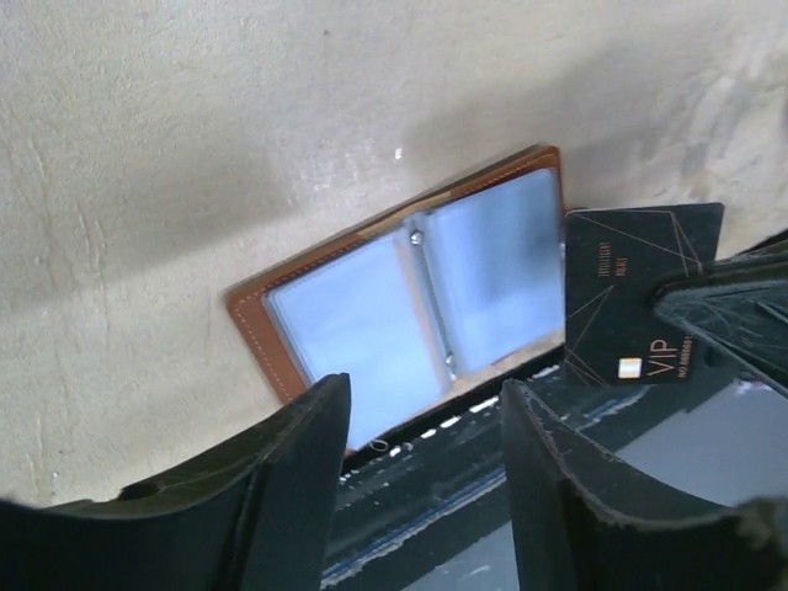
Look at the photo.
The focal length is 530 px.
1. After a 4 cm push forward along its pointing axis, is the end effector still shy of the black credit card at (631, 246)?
yes
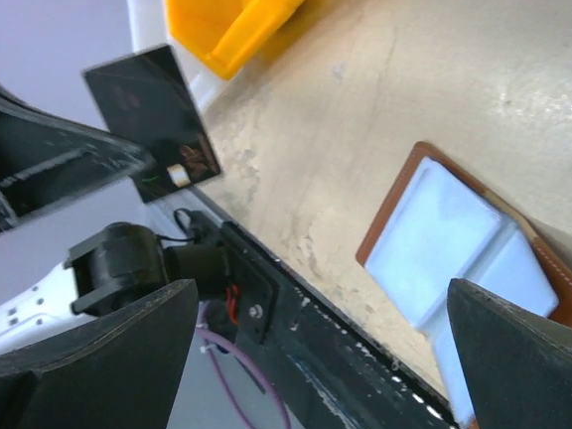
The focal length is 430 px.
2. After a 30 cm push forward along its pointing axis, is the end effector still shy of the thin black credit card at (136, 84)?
no
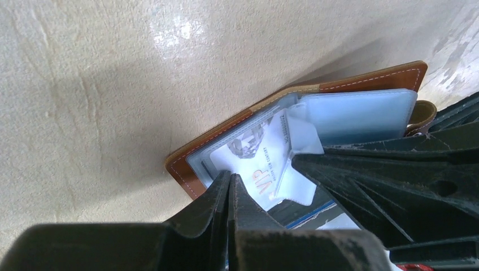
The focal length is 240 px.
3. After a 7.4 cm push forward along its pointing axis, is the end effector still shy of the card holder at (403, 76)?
no
